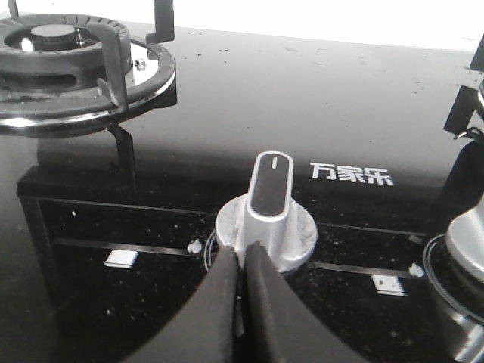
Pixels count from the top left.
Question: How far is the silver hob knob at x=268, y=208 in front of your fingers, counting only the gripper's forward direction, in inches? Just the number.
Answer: 0.8

